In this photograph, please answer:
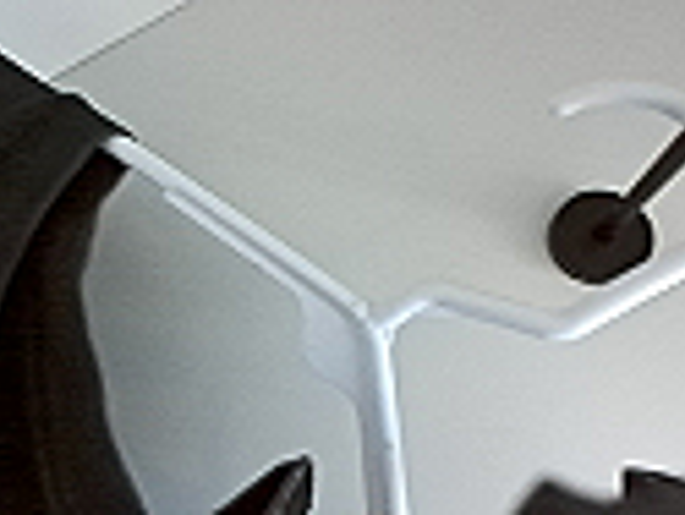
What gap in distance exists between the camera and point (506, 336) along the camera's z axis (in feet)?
0.617

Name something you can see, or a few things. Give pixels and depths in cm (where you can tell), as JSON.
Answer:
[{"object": "thin white hanger", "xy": [375, 342]}, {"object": "dark peg", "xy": [600, 238], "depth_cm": 18.9}]

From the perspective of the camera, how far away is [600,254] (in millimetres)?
188

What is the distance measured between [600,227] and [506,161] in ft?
0.154

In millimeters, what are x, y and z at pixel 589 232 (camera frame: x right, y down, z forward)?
(99, -10, 190)

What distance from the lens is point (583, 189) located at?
198 millimetres

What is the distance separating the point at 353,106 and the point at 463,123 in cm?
5.1

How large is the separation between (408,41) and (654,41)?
0.110 m

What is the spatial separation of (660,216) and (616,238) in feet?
0.075

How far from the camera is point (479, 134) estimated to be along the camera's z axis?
21.3cm

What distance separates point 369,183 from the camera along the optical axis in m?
0.216

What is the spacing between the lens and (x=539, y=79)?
21.5cm

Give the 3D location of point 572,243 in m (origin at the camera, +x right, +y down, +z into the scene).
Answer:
(0.092, -0.006, 0.191)

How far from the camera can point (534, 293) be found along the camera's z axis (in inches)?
7.46

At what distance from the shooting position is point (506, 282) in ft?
0.627
